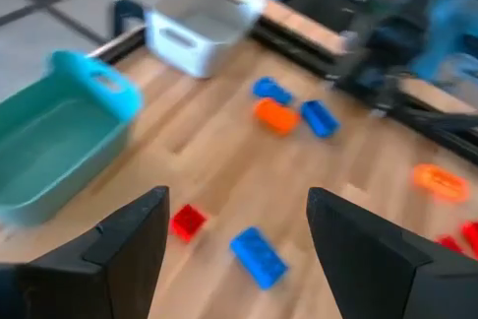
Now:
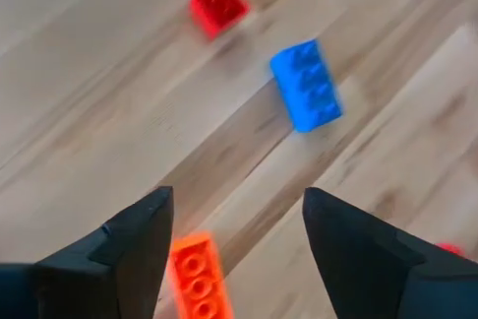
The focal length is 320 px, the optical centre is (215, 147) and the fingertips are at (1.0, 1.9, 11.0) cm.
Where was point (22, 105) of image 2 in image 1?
out of view
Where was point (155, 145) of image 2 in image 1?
out of view
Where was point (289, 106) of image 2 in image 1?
[252, 272]
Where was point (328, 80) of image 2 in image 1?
[270, 248]
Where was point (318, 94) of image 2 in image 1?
[267, 259]
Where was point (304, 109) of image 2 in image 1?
[262, 272]
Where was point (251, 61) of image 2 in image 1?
[216, 250]
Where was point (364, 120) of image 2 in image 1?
[306, 267]
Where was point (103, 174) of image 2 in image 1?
out of view
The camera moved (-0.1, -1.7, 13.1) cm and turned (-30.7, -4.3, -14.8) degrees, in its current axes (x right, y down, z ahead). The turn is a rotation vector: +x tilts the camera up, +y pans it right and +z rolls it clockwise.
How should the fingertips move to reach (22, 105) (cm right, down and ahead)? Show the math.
Match in image 1: out of view, so can't triangulate
Estimated depth: about 21.0 cm
Right of the camera: about -12.9 cm
Down from the camera: about -2.8 cm
Offset = (right, down, depth) - fingertips = (-12.9, -2.8, 21.0) - (1.0, 1.9, 11.0) = (-13.9, -4.7, 10.0) cm
Would the fingertips close on that exact spot? no
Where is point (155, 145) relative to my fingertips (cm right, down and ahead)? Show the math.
Match in image 1: out of view, so can't triangulate
Estimated depth: about 22.9 cm
Right of the camera = (x - centre x) * depth / focal length = (155 - 215) * 22.9 / 320 = -4.3 cm
Down from the camera = (y - centre y) * depth / focal length = (145 - 147) * 22.9 / 320 = -0.1 cm
Offset = (right, down, depth) - fingertips = (-4.3, -0.1, 22.9) - (1.0, 1.9, 11.0) = (-5.3, -2.0, 11.9) cm
Would the fingertips close on that exact spot? no
